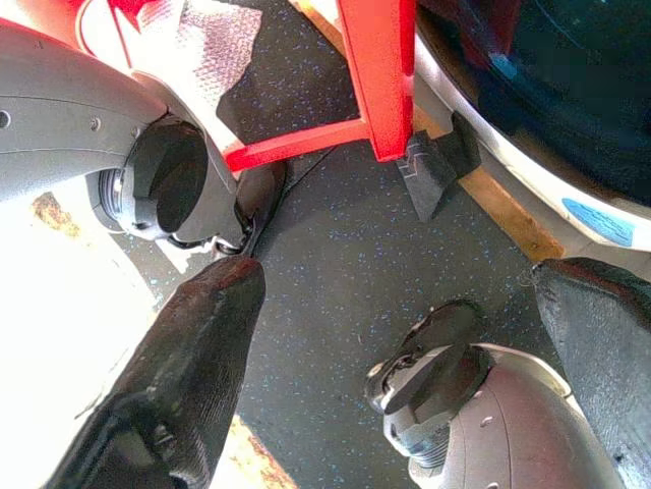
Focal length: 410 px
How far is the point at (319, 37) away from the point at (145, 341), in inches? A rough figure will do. 25 in
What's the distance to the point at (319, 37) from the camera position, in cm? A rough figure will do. 62 cm
